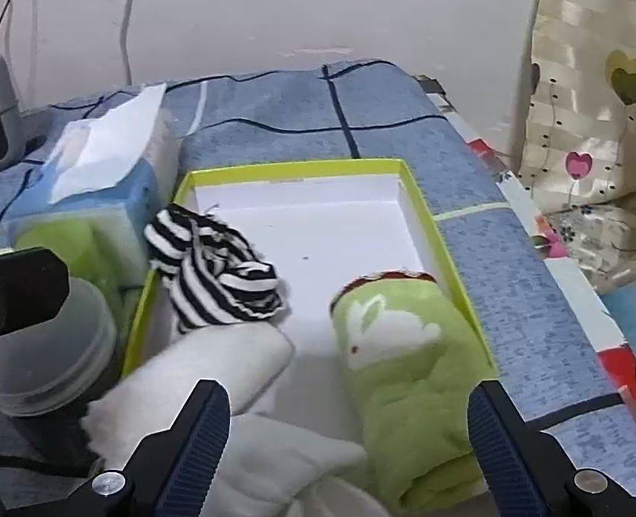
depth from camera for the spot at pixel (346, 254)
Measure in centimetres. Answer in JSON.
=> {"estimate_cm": 28.3}
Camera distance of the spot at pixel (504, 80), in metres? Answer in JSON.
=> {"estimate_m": 0.627}
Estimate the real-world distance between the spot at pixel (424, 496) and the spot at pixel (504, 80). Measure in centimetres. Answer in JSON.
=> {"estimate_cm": 64.9}
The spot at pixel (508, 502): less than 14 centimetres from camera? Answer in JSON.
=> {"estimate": true}
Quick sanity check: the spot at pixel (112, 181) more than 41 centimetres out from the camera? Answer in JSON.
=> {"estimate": false}
